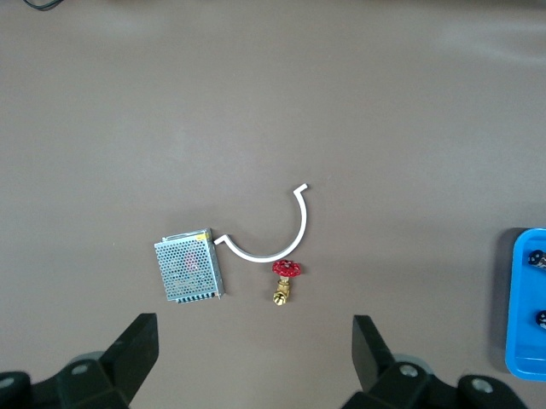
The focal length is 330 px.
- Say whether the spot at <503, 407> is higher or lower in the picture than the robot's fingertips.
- Lower.
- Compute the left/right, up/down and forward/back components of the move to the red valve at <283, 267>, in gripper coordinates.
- Right by 0.9 inches, then down by 3.2 inches, then forward by 16.4 inches.
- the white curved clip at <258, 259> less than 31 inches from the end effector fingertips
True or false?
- True.
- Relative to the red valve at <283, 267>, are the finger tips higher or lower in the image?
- Lower.
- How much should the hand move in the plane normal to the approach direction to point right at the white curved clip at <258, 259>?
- Left by 0.8 inches, then down by 2.8 inches.
